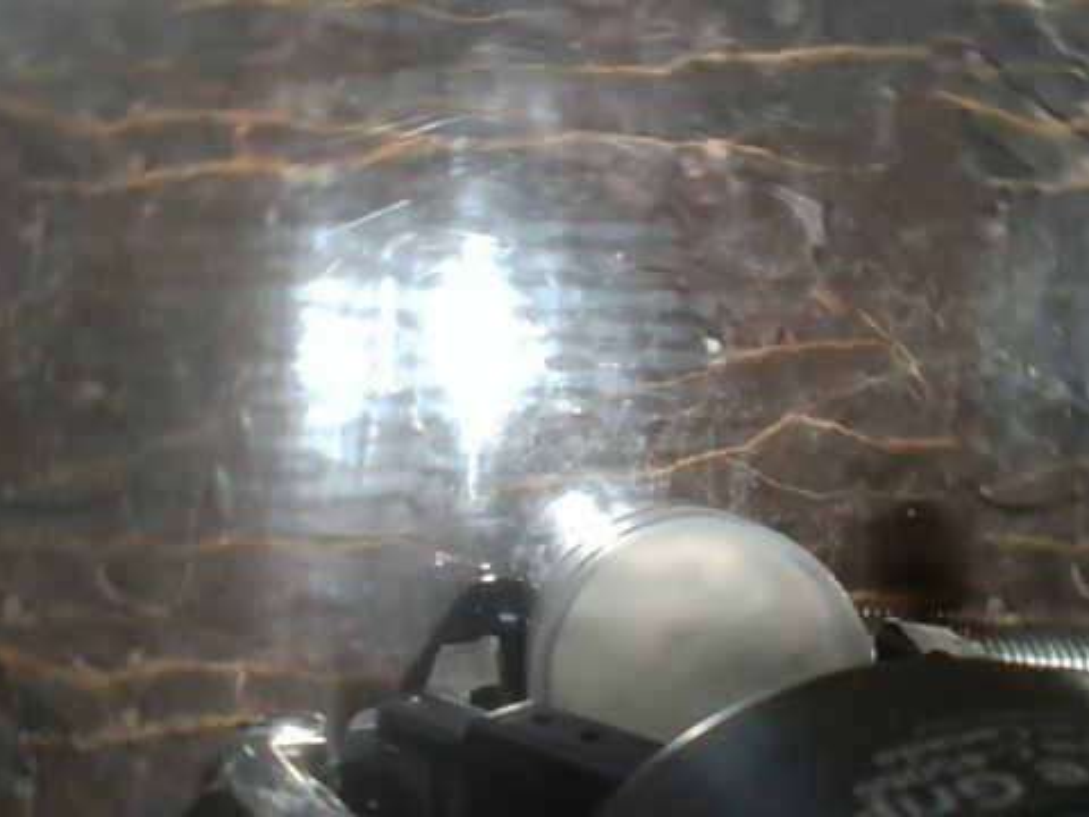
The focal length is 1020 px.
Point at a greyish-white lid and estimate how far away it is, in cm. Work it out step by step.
Position in the image: (699, 618)
Opposite edges: (530, 677), (816, 560)
Size in the image = sqrt((816 - 530)^2 + (677 - 560)^2) = 309 px
True size: about 6.0 cm
Distance = focal length * true size / size in the image = 1020 * 6.0 / 309 = 19.8 cm
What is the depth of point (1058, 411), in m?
0.278
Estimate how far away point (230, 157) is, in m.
0.275
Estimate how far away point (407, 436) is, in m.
0.273
